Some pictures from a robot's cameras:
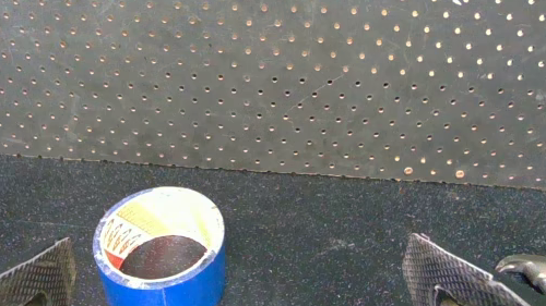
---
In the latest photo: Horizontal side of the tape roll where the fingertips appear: right
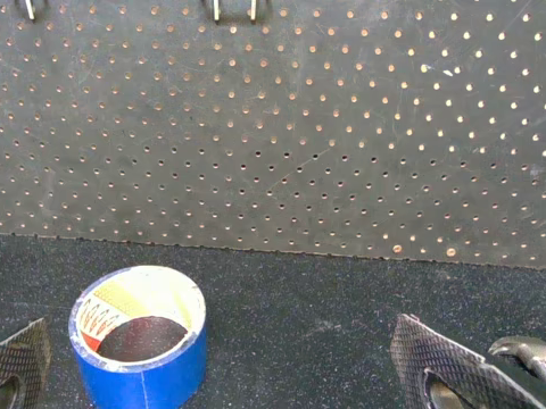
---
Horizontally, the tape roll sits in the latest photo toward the left.
